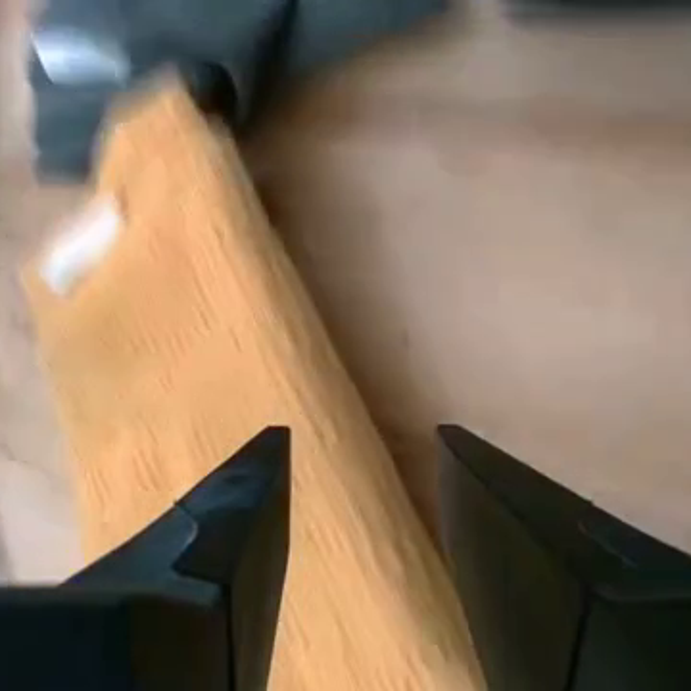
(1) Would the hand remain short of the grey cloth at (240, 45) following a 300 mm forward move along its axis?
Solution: No
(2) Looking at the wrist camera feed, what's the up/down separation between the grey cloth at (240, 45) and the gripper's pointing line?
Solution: 77 mm up
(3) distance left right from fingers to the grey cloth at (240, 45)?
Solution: 34 mm left
